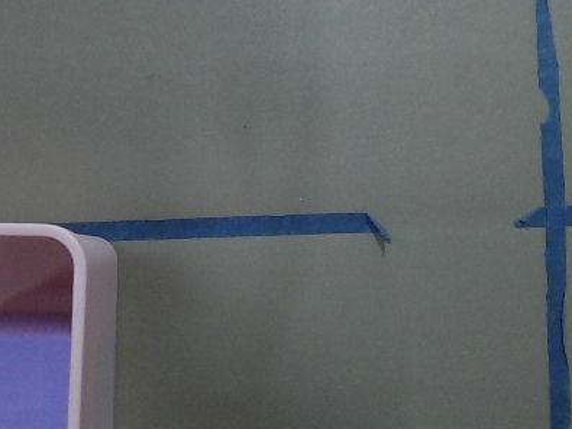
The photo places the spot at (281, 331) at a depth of 329 mm.
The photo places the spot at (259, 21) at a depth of 326 mm.
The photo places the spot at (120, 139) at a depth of 324 mm.
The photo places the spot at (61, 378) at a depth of 261 mm.
